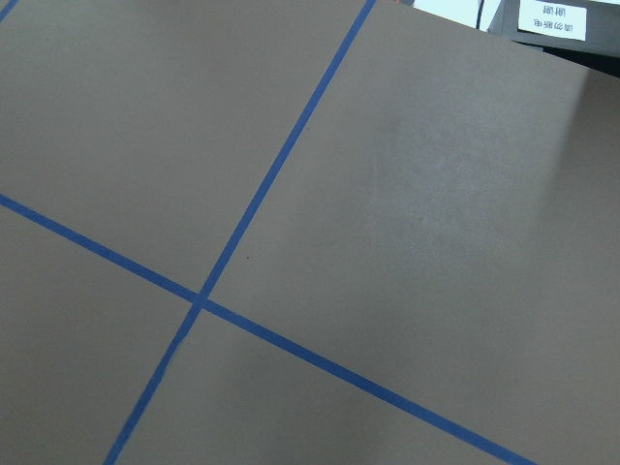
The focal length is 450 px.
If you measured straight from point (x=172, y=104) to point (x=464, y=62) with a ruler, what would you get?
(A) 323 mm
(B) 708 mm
A
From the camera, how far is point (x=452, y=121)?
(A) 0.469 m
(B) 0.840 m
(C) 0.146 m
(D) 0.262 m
A
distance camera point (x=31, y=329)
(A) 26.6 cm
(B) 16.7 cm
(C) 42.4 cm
C
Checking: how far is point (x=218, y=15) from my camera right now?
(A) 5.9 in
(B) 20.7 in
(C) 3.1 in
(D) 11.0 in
B
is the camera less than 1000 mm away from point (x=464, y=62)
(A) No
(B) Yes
B
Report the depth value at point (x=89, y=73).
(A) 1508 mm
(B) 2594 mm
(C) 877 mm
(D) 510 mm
D
